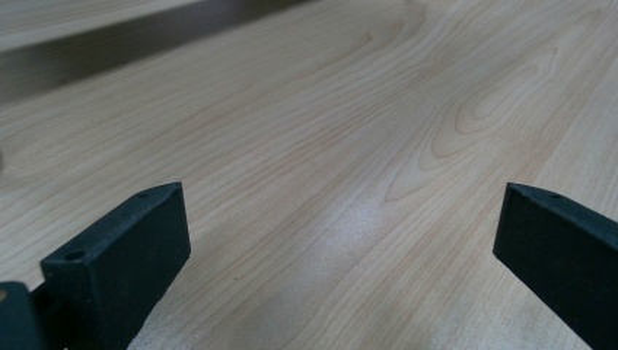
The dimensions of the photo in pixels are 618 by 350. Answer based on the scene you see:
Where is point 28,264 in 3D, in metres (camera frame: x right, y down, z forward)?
(-0.120, 0.038, 0.134)

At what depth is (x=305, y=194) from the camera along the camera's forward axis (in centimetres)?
16.9

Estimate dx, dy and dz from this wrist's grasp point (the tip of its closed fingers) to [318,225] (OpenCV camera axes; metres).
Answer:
(-0.005, 0.017, 0.043)

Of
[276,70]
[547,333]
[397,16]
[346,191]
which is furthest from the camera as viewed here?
[397,16]

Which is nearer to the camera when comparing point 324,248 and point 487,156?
point 324,248

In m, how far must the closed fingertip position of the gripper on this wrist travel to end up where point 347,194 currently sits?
0.058

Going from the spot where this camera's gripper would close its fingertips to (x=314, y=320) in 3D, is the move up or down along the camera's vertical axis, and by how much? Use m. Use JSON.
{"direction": "down", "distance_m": 0.050}

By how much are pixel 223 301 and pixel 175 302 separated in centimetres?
1.9

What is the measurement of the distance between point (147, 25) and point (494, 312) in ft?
1.184

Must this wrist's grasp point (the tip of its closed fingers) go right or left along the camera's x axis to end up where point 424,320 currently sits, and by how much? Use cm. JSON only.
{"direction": "right", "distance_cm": 3.7}

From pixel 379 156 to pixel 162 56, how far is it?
204mm

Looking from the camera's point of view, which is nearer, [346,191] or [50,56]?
[346,191]

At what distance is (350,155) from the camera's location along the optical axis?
7.56 inches

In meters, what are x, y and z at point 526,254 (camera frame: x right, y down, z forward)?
(0.058, 0.021, 0.083)

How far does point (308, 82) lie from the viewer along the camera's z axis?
0.247 metres

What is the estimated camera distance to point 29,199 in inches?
6.23

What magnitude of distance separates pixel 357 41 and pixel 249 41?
10.2 centimetres

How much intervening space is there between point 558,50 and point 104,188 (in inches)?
15.83

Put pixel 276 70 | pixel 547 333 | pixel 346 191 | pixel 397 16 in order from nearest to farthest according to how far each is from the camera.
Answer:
pixel 547 333, pixel 346 191, pixel 276 70, pixel 397 16

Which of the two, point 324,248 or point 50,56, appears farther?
point 50,56

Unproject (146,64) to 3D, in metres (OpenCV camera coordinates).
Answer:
(-0.132, -0.090, 0.256)

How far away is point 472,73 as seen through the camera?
0.269 m

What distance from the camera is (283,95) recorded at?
23.3 centimetres

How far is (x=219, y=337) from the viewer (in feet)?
0.391

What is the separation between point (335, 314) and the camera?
127 millimetres

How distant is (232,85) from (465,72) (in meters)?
0.196

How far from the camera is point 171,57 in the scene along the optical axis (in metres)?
0.265
